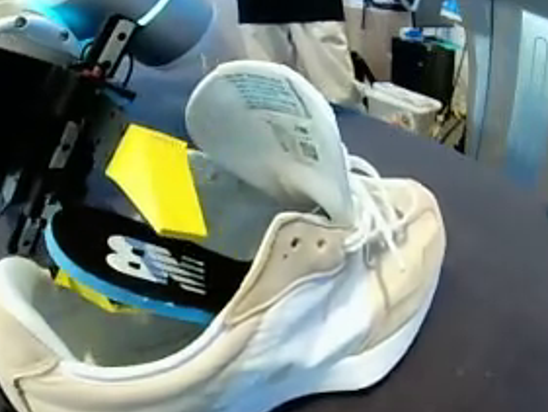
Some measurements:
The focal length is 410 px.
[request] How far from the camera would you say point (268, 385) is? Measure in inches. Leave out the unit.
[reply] 6.7
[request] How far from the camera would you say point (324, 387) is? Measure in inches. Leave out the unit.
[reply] 7.8
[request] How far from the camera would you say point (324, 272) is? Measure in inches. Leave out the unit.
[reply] 6.6
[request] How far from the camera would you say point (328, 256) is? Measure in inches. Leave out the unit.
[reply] 6.5
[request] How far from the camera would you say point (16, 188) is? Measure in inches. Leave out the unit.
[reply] 6.9
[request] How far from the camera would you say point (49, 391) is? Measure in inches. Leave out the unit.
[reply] 4.5
